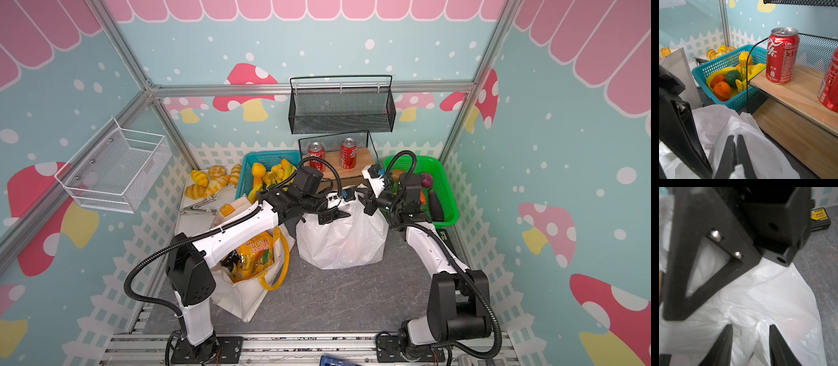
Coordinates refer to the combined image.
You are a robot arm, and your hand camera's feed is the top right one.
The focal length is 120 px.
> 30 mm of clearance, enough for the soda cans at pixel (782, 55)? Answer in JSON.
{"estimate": false}
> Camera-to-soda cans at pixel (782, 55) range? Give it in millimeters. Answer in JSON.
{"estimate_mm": 248}
